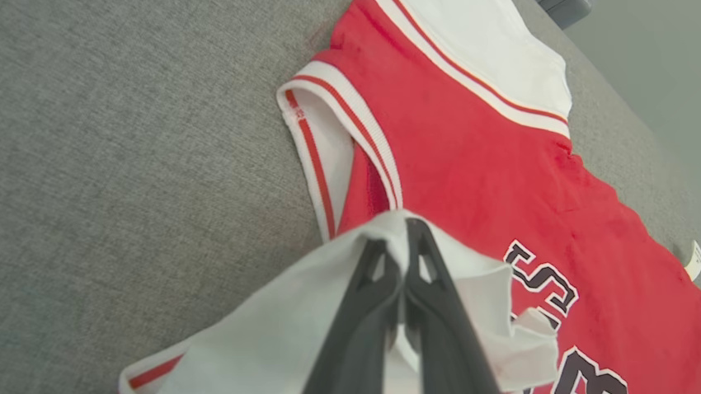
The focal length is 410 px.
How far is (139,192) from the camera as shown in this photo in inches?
5.68

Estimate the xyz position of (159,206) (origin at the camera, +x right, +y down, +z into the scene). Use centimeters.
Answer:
(-6.6, 0.3, 14.6)

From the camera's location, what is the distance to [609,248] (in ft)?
0.867

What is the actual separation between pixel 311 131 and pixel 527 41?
19.1cm

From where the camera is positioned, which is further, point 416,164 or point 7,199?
point 416,164

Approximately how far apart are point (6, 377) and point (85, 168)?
66 millimetres

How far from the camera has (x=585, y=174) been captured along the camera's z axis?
26.5cm

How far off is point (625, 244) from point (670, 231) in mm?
113

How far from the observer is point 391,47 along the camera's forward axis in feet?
0.651

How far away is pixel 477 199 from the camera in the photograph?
213mm

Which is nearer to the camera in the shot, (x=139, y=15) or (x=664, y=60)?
(x=139, y=15)

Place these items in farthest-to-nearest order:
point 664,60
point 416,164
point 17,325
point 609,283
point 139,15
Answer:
point 664,60, point 609,283, point 416,164, point 139,15, point 17,325

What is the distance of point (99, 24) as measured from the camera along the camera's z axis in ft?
0.486

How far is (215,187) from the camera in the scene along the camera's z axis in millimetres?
156

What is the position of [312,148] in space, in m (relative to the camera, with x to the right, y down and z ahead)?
(-0.016, -0.020, 0.172)

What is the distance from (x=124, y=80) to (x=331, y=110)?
0.077m

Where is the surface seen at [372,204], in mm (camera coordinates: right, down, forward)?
(10, 3, 173)

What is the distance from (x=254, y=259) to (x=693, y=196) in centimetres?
48.0

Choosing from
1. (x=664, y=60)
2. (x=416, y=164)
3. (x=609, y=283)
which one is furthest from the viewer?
(x=664, y=60)

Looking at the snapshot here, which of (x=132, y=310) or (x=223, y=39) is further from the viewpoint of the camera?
(x=223, y=39)

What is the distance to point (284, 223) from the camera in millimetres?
165

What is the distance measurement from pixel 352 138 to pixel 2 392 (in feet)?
0.475

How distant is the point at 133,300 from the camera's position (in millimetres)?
138
